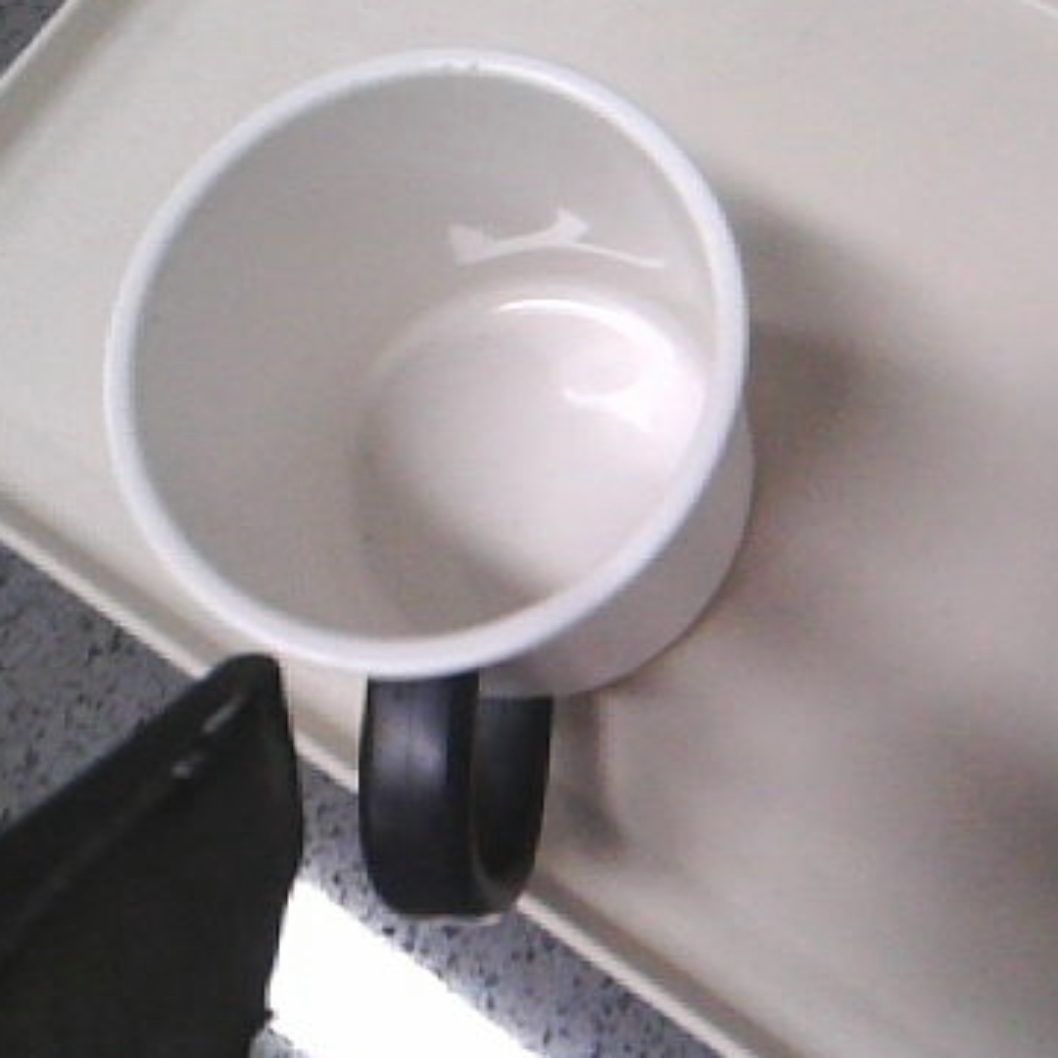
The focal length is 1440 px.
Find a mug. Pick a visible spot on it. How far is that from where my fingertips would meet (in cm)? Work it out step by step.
Where the fingertips would meet: at (762, 748), depth ≈ 11.7 cm
Mug: at (430, 327), depth ≈ 29.9 cm
Forward = object depth − fingertip depth = 29.9 − 11.7 = 18.2 cm
Right of the fingertips ≈ -6.4 cm
Down from the fingertips ≈ -3.7 cm
Total distance = √(forward² + right² + down²) = √(18.2² + (-6.4)² + (-3.7)²) = 19.6 cm
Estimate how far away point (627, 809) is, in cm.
27.1
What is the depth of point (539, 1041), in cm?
26.0
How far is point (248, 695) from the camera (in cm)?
10.4
